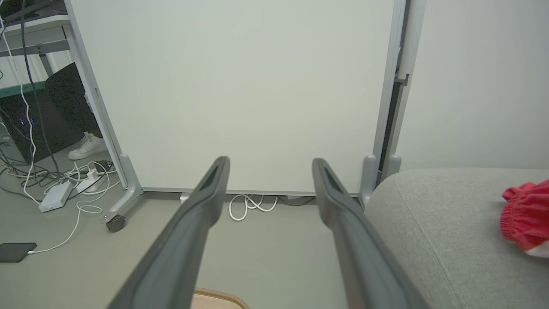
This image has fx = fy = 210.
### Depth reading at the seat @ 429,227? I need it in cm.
29.7

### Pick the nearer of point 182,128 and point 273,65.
point 273,65

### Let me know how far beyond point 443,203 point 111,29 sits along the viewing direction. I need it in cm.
31.4

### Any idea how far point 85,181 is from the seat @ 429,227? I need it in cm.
146.7

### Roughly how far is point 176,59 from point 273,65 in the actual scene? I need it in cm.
31.0

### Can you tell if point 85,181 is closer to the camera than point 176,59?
nope

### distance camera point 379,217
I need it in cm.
40.0

